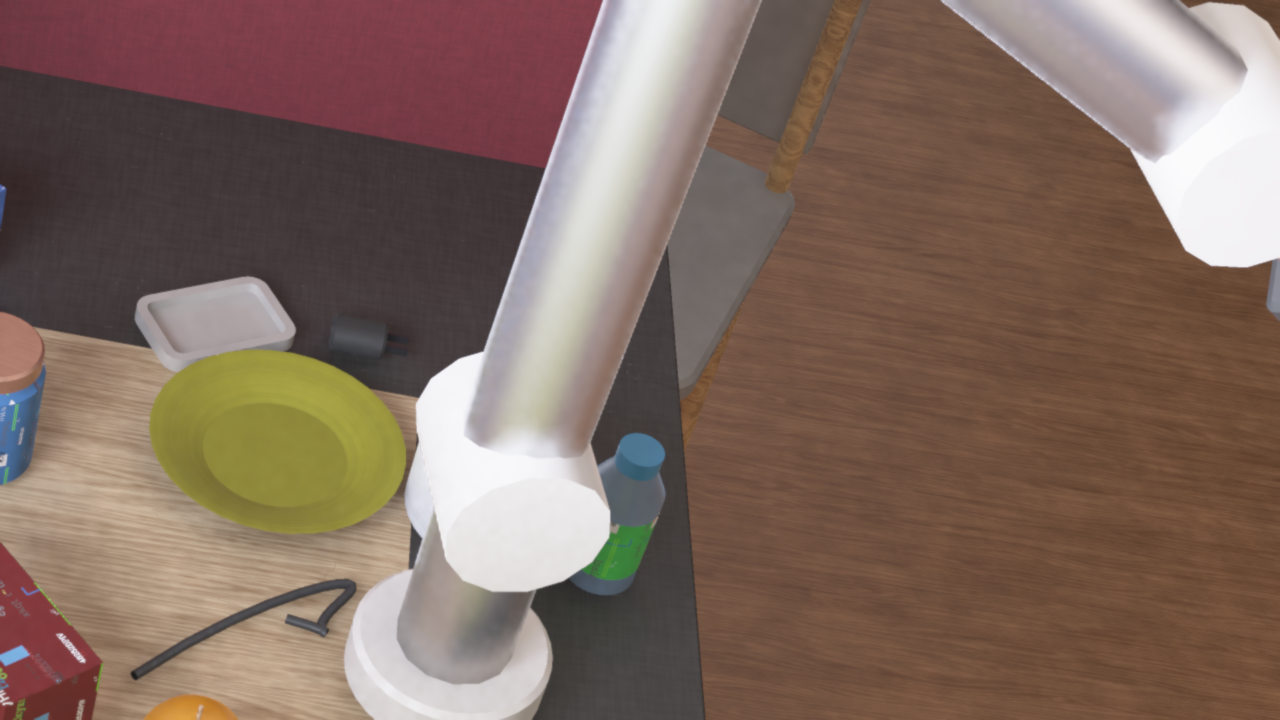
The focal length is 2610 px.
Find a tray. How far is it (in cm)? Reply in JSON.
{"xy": [213, 321], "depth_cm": 180.6}
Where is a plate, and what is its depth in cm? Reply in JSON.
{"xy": [277, 441], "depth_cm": 173.6}
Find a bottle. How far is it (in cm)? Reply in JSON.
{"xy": [628, 514], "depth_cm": 166.9}
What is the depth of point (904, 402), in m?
3.457
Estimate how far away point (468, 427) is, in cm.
147.1
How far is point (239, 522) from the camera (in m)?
1.653
